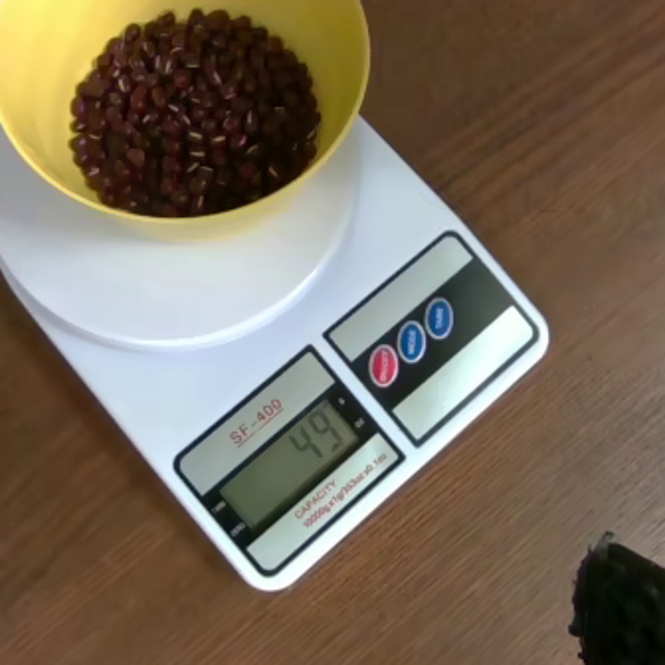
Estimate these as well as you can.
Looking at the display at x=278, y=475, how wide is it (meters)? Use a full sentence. The estimated width of the display at x=278, y=475 is 0.020 meters.
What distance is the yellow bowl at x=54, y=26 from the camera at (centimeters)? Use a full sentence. The distance between the lens and the yellow bowl at x=54, y=26 is 21.9 centimeters.
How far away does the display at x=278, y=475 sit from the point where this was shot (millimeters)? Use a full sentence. The display at x=278, y=475 has a depth from the camera of 236 millimeters.
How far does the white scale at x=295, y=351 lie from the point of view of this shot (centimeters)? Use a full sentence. The white scale at x=295, y=351 is at a depth of 24.2 centimeters.
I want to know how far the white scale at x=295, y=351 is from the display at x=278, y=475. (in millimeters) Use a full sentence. The white scale at x=295, y=351 and the display at x=278, y=475 sit about 47 millimeters from each other.
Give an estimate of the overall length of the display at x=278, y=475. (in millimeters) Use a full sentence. Physically, the display at x=278, y=475 is about 51 millimeters in length.
